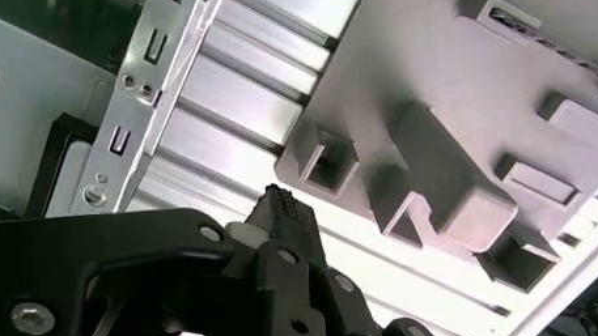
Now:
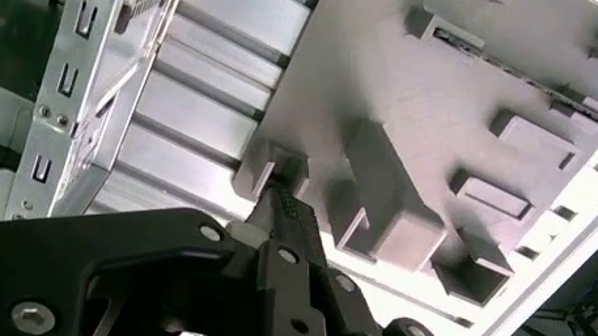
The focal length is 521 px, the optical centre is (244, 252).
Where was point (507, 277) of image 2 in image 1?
[553, 263]
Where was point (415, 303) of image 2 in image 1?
[452, 292]
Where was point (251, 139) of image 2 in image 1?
[296, 124]
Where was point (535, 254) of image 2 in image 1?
[577, 241]
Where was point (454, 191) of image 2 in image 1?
[500, 177]
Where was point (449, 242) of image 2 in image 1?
hidden
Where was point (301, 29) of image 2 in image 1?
[351, 11]
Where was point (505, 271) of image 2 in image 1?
[552, 257]
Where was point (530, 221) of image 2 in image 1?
[575, 207]
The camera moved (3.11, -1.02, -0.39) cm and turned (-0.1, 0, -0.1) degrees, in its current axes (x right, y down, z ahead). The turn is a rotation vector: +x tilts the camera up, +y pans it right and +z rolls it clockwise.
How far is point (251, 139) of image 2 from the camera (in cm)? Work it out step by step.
In image 1: (296, 124)
Lens distortion: small
Without the rotation = (296, 124) rotated by (0.1, 0, 0.1) degrees = (296, 123)
Disparity in x = 296 − 251 = 45 px
Pixels from centre = 296 − 244 = 52 px
Depth = (focal length × move right − pixels from centre × move ahead) ÷ disparity = (521 × 3.11 − 52 × (-0.39)) ÷ 45 = (1620.31 − (-20.28)) ÷ 45 = 1640.59 ÷ 45 = 36.5 cm
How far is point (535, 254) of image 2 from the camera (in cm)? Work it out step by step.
In image 1: (577, 241)
Lens distortion: small
Without the rotation = (577, 241) rotated by (0.1, 0, 0.1) degrees = (577, 241)
Disparity in x = 577 − 535 = 42 px
Pixels from centre = 577 − 244 = 333 px
Depth = (focal length × move right − pixels from centre × move ahead) ÷ disparity = (521 × 3.11 − 333 × (-0.39)) ÷ 42 = (1620.31 − (-129.87)) ÷ 42 = 1750.18 ÷ 42 = 41.7 cm
